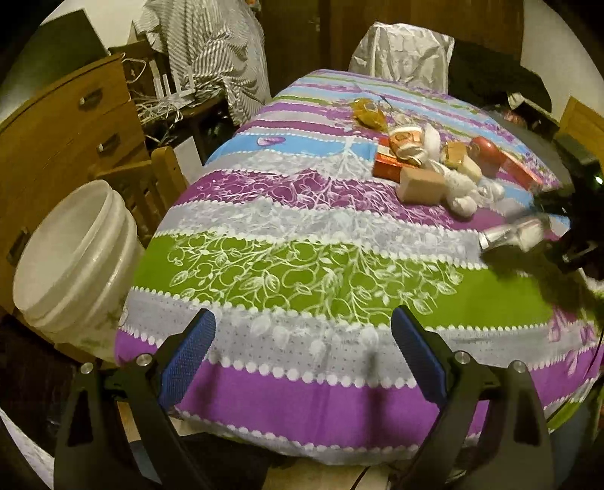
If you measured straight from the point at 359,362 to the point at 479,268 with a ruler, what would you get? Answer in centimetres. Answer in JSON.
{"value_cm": 14.2}
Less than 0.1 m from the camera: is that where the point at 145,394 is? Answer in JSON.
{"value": true}
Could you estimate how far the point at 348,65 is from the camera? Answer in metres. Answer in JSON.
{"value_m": 1.462}
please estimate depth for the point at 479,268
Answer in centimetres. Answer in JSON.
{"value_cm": 16.6}
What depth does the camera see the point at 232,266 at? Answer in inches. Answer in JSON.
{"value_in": 6.5}
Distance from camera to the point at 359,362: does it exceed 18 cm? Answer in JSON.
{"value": false}
